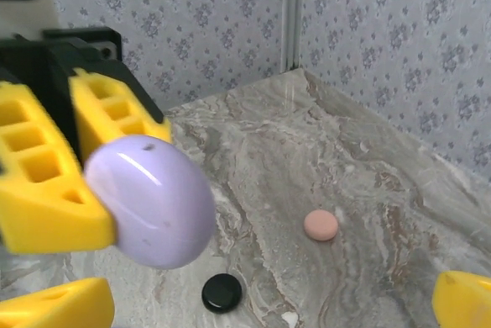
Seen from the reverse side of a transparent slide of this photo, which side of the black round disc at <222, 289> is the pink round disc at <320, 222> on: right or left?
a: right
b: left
b
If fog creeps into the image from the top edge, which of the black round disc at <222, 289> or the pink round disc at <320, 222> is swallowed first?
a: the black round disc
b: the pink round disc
b
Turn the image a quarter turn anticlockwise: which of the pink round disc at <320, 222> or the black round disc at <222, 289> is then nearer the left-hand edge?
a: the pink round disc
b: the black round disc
a
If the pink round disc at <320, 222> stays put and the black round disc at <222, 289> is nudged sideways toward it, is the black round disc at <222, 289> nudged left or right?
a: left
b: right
b
